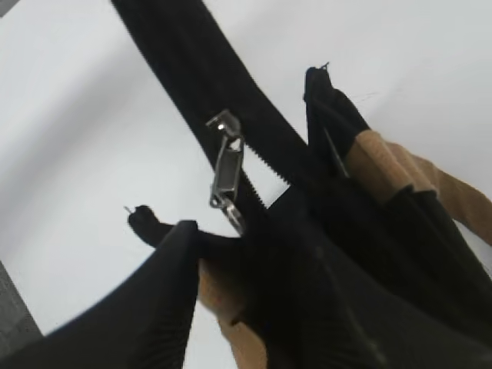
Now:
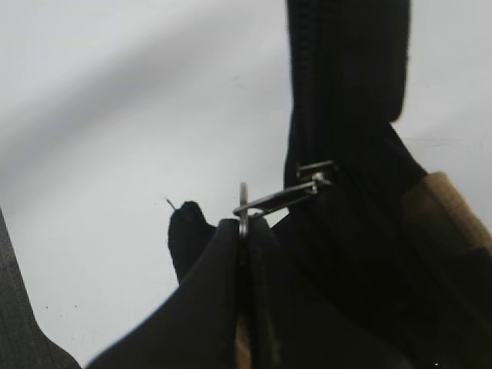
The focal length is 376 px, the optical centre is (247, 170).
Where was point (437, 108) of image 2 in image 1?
[362, 66]
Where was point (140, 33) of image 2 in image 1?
[92, 63]
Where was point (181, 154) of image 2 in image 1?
[152, 162]
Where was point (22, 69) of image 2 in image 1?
out of view
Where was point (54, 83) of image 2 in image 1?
[27, 127]
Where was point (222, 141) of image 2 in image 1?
[184, 142]
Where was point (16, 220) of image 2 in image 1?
[23, 254]
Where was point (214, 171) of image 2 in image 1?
[183, 170]
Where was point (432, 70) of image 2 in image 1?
[351, 33]
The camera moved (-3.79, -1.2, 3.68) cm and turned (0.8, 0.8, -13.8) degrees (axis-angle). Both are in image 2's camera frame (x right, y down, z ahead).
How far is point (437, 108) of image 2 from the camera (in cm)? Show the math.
In image 1: (362, 66)
Lens distortion: small
With the camera's turn undone = (362, 66) rotated by (-0.8, -0.8, 13.8) degrees = (377, 102)
Parallax in x = 377 - 437 = -60 px
Pixels from centre = 377 - 247 = 130 px
Depth = (focal length × move right - pixels from centre × move ahead) / parallax = (376 × (-3.79) - 130 × 3.68) / (-60) = (-1425.04 - 478.4) / (-60) = -1903.44 / (-60) = 31.7 cm
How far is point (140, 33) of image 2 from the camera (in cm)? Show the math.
In image 1: (92, 63)
Lens distortion: small
With the camera's turn undone = (92, 63) rotated by (-0.8, -0.8, 13.8) degrees = (116, 34)
Parallax in x = 116 - 140 = -24 px
Pixels from centre = 116 - 247 = -131 px
Depth = (focal length × move right - pixels from centre × move ahead) / parallax = (376 × (-3.79) - (-131) × 3.68) / (-24) = (-1425.04 - (-482.08)) / (-24) = -942.96 / (-24) = 39.3 cm
